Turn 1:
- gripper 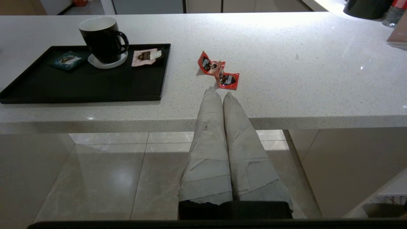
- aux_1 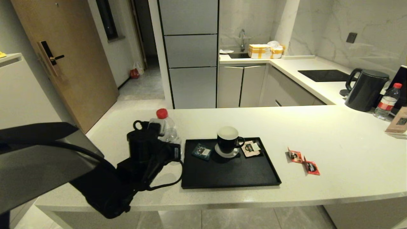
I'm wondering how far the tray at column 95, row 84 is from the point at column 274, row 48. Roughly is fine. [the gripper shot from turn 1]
49 cm
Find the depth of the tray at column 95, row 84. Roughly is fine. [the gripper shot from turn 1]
48 cm
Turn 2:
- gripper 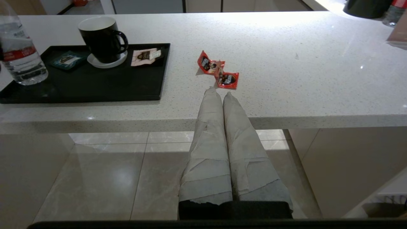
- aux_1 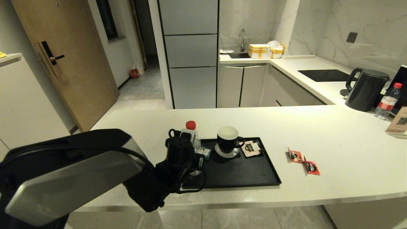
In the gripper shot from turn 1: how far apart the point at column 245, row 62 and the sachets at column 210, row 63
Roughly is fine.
10 cm
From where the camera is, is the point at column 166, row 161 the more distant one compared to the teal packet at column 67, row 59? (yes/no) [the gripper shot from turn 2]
yes
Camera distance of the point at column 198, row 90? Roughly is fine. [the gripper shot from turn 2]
46 cm
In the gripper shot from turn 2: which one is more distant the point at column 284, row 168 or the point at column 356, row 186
the point at column 284, row 168
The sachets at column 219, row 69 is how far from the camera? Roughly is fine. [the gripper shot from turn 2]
51 cm
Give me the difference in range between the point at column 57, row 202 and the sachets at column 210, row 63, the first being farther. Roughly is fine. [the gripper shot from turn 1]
69 cm
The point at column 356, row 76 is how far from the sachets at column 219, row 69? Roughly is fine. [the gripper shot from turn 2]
33 cm
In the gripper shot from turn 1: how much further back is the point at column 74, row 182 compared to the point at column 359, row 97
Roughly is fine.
86 cm
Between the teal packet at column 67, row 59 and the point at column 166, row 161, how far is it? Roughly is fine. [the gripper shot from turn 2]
96 cm
